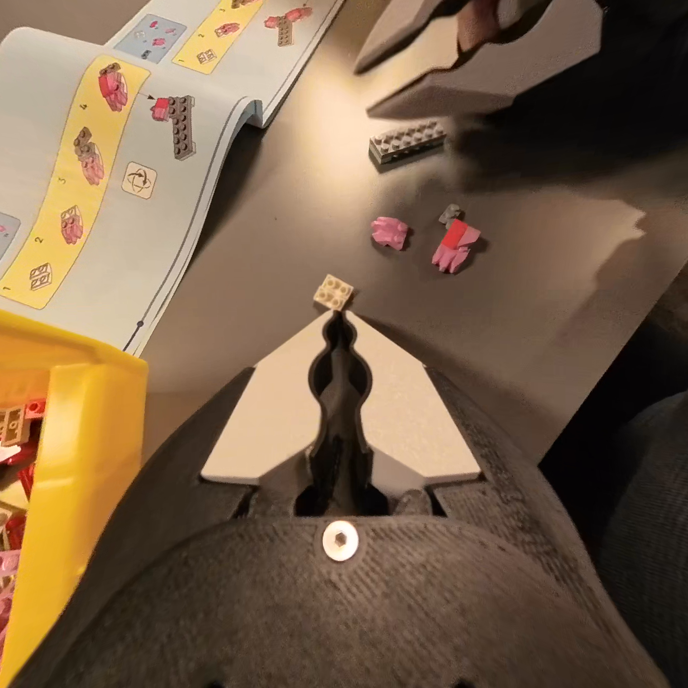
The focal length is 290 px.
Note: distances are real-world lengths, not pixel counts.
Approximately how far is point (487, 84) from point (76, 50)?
21.3 cm

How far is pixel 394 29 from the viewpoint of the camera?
0.112 m

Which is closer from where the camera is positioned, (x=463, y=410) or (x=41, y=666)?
(x=41, y=666)

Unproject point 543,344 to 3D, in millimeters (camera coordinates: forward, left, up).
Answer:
(156, -108, 0)

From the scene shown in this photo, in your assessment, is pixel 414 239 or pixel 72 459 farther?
pixel 414 239

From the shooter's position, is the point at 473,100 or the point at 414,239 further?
the point at 414,239

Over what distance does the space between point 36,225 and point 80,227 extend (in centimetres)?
2.3

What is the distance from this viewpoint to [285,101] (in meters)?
0.194

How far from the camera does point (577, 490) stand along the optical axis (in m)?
0.206

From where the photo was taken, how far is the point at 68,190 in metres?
0.155

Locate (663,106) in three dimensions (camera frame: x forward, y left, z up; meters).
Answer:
(0.212, -0.235, 0.174)

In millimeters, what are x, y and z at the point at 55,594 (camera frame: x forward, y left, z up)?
(74, 74, -64)

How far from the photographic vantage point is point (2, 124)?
0.152 m

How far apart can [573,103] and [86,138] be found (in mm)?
314

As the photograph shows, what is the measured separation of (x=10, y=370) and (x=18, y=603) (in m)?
0.064

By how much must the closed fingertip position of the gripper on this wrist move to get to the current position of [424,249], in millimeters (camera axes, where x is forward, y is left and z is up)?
(17, -47, 40)

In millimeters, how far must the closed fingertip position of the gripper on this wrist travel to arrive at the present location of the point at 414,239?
64

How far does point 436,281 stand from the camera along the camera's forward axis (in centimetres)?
16.4

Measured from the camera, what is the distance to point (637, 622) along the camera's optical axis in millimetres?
144

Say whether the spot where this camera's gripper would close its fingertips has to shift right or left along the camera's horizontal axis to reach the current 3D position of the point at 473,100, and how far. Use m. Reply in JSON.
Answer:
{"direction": "right", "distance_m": 0.057}

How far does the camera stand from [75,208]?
0.509 ft

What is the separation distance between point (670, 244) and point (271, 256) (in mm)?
244

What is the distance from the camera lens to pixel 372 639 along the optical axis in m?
0.040

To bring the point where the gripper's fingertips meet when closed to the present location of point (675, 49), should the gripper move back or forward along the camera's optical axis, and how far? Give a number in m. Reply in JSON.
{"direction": "forward", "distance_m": 0.059}

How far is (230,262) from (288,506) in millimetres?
138

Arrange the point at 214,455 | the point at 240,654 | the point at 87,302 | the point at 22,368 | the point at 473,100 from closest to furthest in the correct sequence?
1. the point at 240,654
2. the point at 214,455
3. the point at 22,368
4. the point at 473,100
5. the point at 87,302

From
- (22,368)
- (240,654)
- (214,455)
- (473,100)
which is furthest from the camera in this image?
(473,100)
